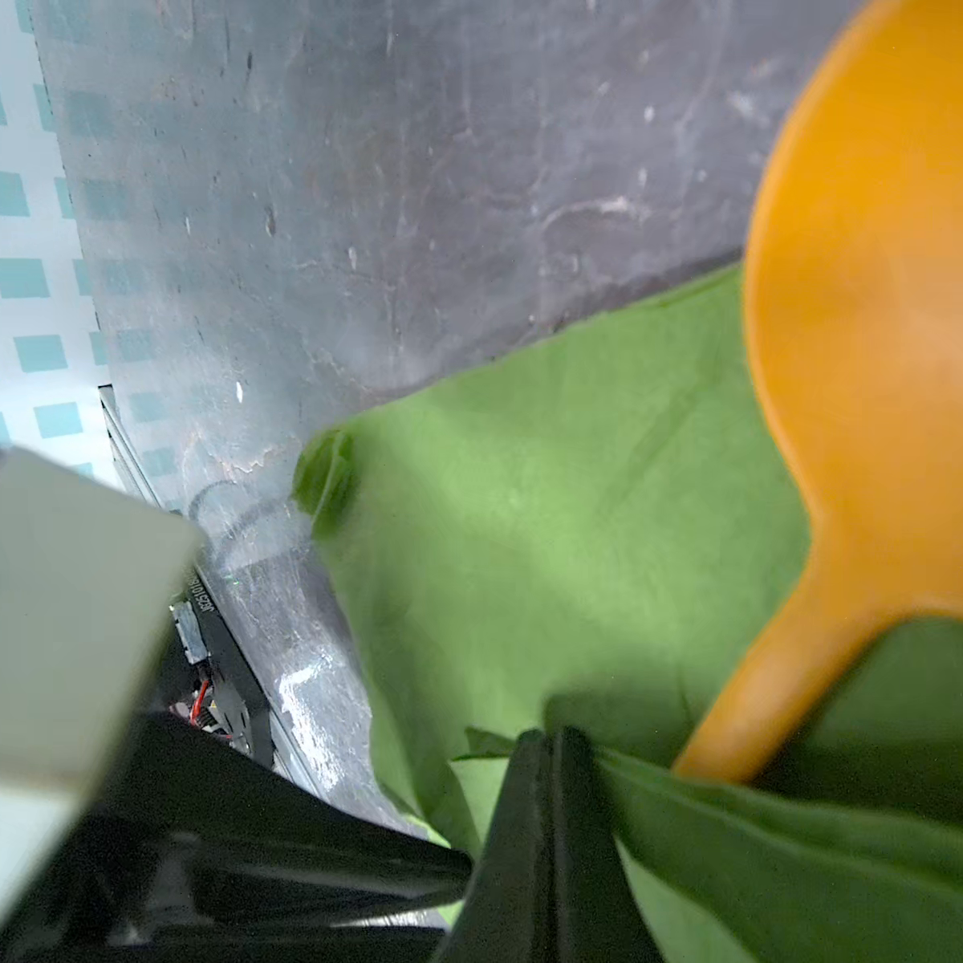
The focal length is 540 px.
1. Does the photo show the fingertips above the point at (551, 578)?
no
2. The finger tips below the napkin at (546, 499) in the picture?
yes
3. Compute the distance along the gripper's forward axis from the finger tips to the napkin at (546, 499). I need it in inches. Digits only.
0.4
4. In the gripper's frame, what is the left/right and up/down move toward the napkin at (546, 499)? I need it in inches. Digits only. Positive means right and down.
0.0, -1.8
